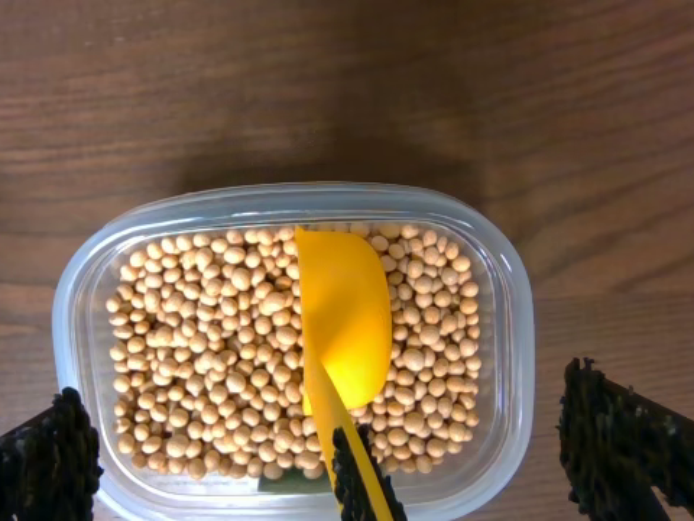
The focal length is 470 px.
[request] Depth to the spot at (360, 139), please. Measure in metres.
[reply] roughly 0.217 m
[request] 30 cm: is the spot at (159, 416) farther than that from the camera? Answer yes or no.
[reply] no
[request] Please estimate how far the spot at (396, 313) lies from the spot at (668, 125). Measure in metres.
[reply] roughly 0.161 m
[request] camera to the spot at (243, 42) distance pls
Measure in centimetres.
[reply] roughly 20.8 cm
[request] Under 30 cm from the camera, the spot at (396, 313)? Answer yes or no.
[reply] yes
